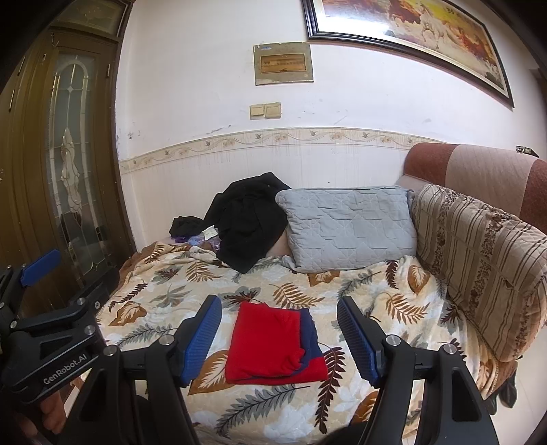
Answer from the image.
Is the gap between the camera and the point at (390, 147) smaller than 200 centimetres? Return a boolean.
True
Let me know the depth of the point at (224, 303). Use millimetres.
I'd say 661 millimetres.
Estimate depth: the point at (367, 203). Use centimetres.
Depth: 83.9 centimetres.
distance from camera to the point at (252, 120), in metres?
About 1.034 metres from the camera.
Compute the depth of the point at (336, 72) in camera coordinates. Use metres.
Roughly 0.871 metres from the viewpoint.
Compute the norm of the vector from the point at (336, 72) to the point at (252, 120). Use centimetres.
Just about 57.9 centimetres.
